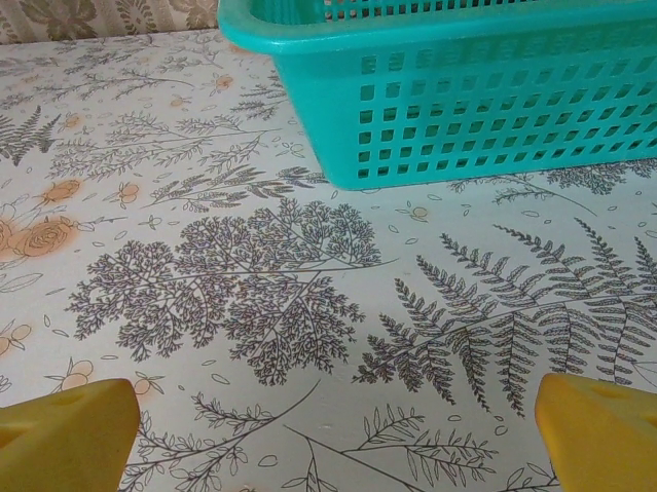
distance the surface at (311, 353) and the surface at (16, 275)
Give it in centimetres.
Just about 16.3 centimetres.
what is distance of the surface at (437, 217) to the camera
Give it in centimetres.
21.7 centimetres.
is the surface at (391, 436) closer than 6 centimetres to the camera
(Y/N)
N
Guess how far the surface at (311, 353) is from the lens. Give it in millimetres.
The surface at (311, 353) sits about 172 millimetres away.
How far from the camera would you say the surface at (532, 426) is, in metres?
0.148 metres or so.
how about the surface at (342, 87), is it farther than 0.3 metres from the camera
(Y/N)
N
